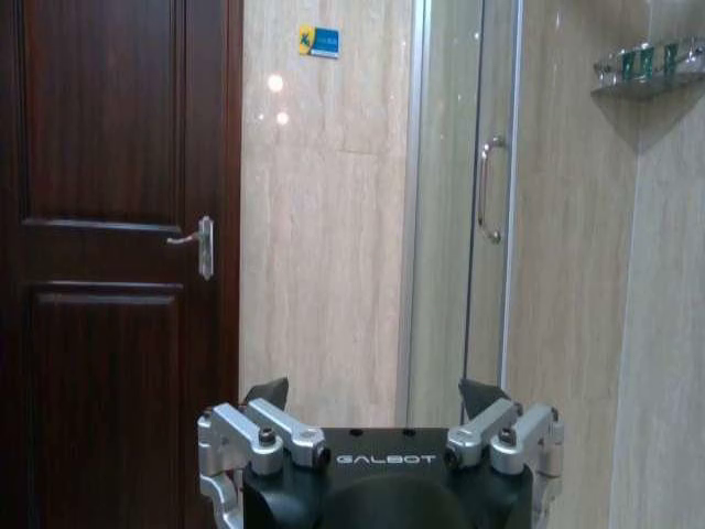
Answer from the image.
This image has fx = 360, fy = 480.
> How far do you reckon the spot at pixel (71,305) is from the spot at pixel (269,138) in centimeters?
approximately 71.8 cm
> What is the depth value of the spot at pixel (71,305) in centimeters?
approximately 107.8 cm
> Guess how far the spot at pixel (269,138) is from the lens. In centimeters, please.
approximately 107.7 cm
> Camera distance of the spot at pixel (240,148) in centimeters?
approximately 104.1 cm
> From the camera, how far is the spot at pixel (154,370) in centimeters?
approximately 113.6 cm
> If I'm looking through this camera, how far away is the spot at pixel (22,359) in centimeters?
approximately 105.9 cm
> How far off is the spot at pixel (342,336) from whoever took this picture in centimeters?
approximately 115.1 cm
